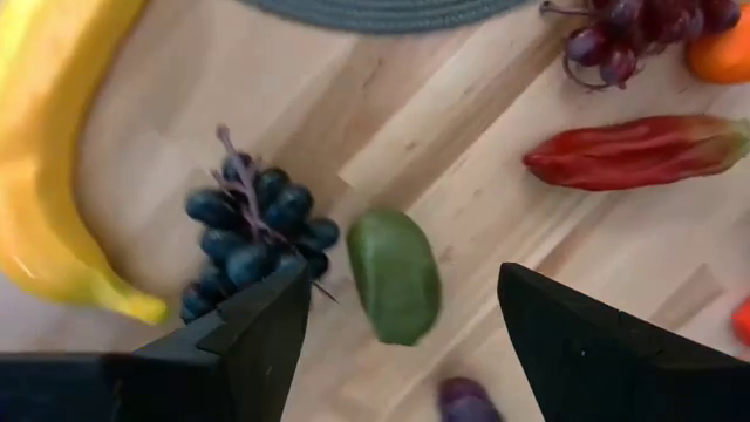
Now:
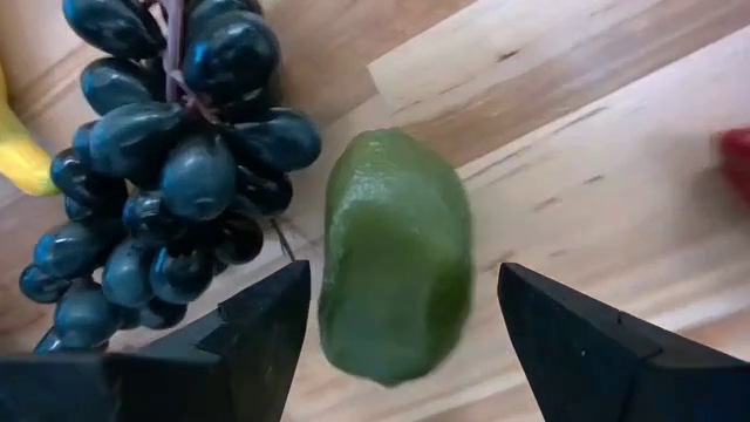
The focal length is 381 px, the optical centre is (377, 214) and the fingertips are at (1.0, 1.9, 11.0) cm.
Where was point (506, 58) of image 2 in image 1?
[411, 148]
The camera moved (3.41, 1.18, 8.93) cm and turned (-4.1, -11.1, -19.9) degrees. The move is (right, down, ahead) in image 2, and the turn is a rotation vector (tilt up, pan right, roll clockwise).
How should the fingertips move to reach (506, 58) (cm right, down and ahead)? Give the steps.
In image 1: (411, 148)
Lens distortion: small
Corrected for the turn = (411, 148) rotated by (4.1, 11.1, 19.9) degrees = (514, 146)
Parallax in y = 146 − 58 = 88 px
Pixels from centre = 146 − 214 = -68 px
Depth = (focal length × move down − pixels from centre × move ahead) / parallax = (381 × 1.18 − (-68) × 8.93) / 88 = (449.58 − (-607.24)) / 88 = 1056.82 / 88 = 12.0 cm
Right of the camera = (x − centre x) × depth / focal length = (506 − 377) × 12.0 / 381 = 4.1 cm
Down from the camera = (y − centre y) × depth / focal length = (58 − 214) × 12.0 / 381 = -4.9 cm
Offset = (right, down, depth) − fingertips = (4.1, -4.9, 12.0) − (1.0, 1.9, 11.0) = (3.1, -6.8, 1.0) cm
Between the fingers? no
